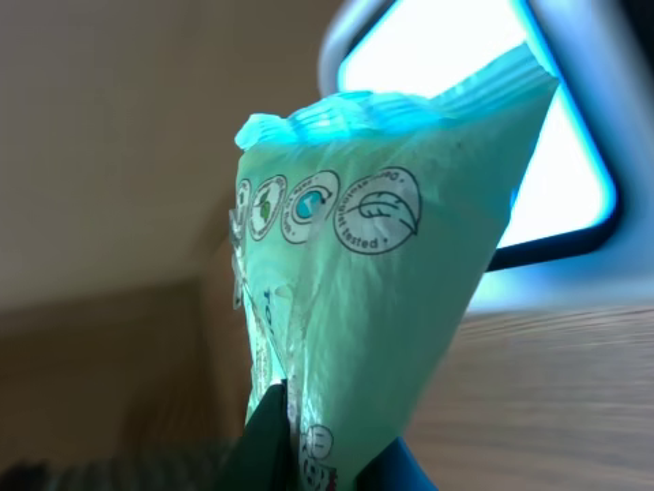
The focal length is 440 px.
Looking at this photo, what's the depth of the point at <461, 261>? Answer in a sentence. Looking through the camera, the point at <461, 261> is about 73mm away.
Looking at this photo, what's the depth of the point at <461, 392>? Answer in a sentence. Looking through the camera, the point at <461, 392> is about 247mm away.
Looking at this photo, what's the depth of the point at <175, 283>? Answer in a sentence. Looking through the camera, the point at <175, 283> is about 823mm away.
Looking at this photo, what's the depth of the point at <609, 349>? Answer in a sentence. Looking through the camera, the point at <609, 349> is about 171mm away.
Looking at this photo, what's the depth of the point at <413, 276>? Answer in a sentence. Looking through the camera, the point at <413, 276> is about 72mm away.
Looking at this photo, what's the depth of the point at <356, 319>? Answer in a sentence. Looking through the camera, the point at <356, 319> is about 72mm away.
